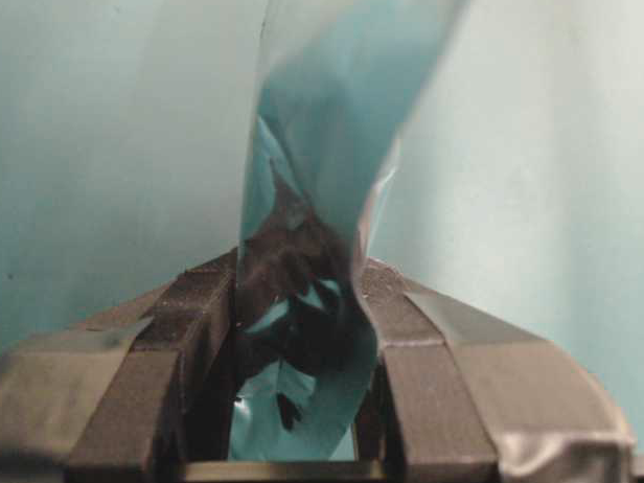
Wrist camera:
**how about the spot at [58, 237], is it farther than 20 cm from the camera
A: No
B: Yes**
A

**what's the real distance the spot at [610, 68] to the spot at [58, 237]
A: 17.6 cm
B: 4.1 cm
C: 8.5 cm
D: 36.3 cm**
A

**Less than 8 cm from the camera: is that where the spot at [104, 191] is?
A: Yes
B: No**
B

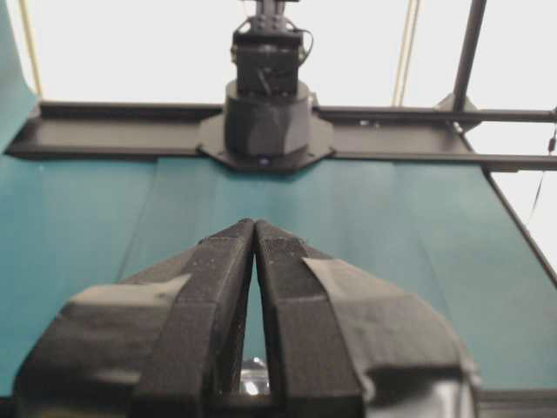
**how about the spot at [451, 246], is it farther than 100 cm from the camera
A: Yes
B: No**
B

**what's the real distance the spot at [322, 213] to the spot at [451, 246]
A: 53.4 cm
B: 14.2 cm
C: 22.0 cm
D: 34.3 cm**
B

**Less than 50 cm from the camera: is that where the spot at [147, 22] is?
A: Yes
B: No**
B

